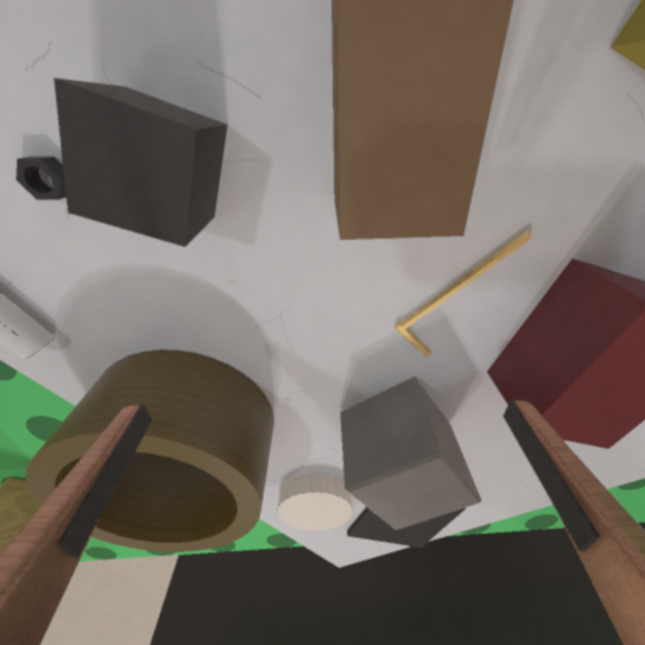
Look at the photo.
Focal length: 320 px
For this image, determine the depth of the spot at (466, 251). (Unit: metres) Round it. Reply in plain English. 0.13 metres.
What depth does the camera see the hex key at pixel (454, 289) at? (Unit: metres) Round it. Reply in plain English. 0.13 metres or so.
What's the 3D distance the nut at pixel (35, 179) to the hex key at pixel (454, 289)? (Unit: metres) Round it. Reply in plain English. About 0.16 metres apart.
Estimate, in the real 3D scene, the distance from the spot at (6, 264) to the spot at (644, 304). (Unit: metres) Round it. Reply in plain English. I'd say 0.23 metres.
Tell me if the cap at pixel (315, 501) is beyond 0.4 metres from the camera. no
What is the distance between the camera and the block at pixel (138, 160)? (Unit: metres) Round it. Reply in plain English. I'd say 0.08 metres.
